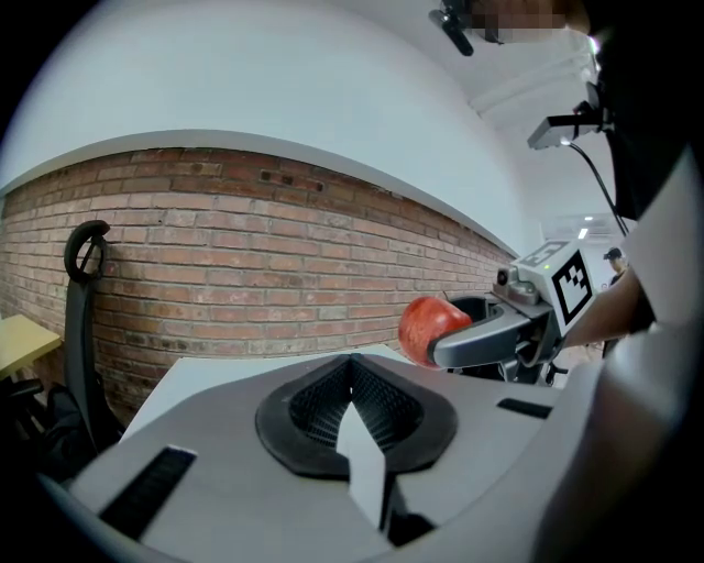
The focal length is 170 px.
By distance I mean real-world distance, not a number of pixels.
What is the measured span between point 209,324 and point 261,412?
0.581m

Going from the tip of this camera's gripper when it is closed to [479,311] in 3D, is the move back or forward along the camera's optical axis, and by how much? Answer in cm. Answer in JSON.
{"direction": "forward", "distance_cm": 6.3}

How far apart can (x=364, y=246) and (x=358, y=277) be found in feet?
0.427

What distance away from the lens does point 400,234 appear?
2.491 ft

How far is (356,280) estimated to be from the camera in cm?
66.6

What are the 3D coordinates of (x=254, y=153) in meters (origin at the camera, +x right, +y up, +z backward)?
(-0.340, 0.441, -0.450)

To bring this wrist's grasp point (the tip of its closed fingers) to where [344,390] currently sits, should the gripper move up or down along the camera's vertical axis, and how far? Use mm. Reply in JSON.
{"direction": "down", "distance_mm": 20}

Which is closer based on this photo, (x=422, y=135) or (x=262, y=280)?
(x=262, y=280)

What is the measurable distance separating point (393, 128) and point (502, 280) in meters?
0.736

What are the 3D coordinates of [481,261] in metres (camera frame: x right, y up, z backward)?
(1.112, 0.153, -1.211)

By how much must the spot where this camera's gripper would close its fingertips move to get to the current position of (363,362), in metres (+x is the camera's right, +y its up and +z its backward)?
(-0.001, 0.002, 0.015)

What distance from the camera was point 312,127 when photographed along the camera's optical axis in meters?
0.397

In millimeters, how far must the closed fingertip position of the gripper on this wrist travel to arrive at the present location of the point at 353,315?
565

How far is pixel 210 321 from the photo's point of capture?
43.3 centimetres

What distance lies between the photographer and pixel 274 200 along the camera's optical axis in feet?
1.656

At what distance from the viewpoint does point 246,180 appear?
1.494 ft

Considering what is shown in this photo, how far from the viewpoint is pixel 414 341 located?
0.139 metres

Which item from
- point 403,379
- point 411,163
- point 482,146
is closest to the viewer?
point 403,379

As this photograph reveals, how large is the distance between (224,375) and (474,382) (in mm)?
583

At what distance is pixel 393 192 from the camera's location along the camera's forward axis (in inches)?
28.48

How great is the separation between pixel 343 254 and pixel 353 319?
0.266 m

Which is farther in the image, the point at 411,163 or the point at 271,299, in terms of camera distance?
the point at 411,163

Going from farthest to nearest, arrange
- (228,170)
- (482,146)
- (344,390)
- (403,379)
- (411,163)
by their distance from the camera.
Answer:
(482,146), (411,163), (228,170), (344,390), (403,379)

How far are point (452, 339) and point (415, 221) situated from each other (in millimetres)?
807

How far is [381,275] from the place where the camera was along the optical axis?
2.360 feet

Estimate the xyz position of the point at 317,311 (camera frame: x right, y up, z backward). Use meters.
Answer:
(-0.127, -0.121, -0.598)

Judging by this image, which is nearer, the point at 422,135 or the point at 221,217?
the point at 221,217
